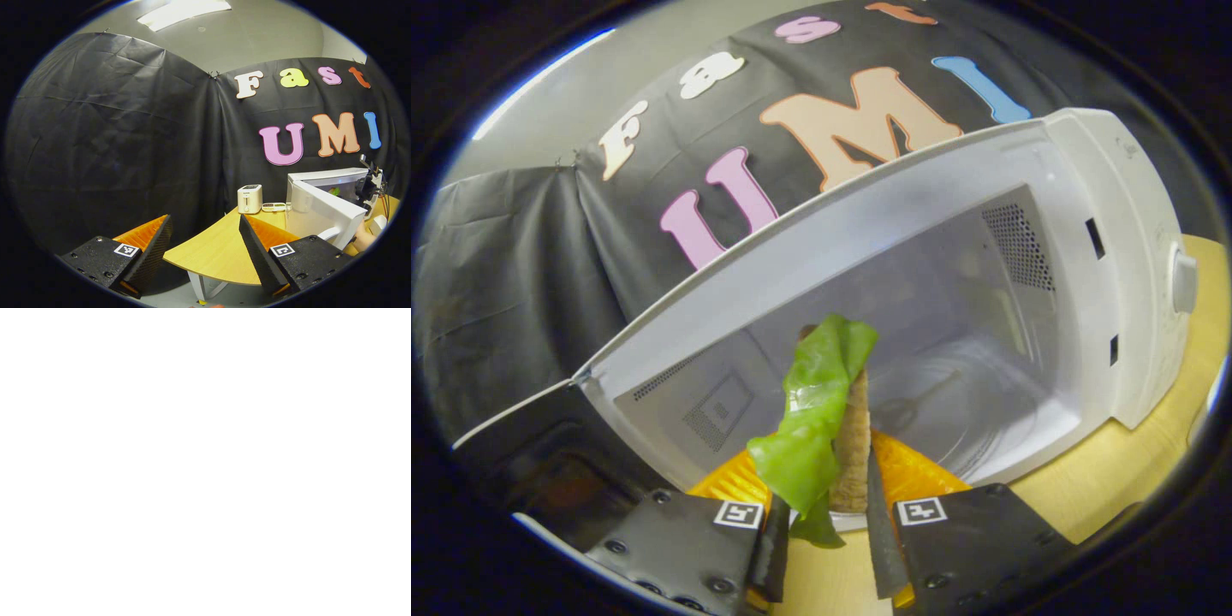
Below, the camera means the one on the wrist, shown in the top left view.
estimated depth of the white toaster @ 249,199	67cm
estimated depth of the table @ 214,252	33cm
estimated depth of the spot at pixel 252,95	96cm
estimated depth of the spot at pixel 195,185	74cm
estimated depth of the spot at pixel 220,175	97cm
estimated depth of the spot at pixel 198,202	74cm
